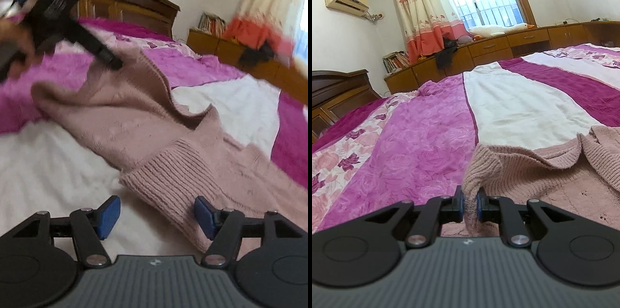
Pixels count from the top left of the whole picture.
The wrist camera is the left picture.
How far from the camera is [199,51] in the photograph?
223.2 centimetres

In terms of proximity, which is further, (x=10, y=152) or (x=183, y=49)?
(x=183, y=49)

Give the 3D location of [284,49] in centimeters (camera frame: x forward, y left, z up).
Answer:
(189.4, -165.3, 132.0)

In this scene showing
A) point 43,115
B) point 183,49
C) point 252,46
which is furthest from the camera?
point 252,46

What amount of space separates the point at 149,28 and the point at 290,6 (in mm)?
1918

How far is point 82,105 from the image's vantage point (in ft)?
0.874

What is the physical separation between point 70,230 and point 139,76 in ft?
0.879

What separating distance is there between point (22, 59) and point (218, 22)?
2.768 metres

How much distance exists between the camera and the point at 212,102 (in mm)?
505

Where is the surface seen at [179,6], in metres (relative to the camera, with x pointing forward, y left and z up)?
(1.696, -0.261, 1.553)

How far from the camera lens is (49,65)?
1.539 feet

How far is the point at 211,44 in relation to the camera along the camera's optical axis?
2.136 m

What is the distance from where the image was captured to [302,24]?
5.665 ft

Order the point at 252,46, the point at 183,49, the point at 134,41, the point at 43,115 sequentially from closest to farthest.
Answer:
1. the point at 43,115
2. the point at 134,41
3. the point at 183,49
4. the point at 252,46

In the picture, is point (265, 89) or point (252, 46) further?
point (252, 46)

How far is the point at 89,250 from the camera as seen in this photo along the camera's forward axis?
0.061m

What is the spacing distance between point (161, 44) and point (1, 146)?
124.0cm

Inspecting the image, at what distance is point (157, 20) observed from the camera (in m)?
1.498

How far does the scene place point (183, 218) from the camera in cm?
13.2

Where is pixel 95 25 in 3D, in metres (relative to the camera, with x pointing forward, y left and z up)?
(0.807, 0.288, 0.625)

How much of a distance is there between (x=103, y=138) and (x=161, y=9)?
1878 millimetres

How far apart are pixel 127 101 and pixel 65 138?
0.381 feet

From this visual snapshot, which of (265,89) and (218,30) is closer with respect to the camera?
(265,89)
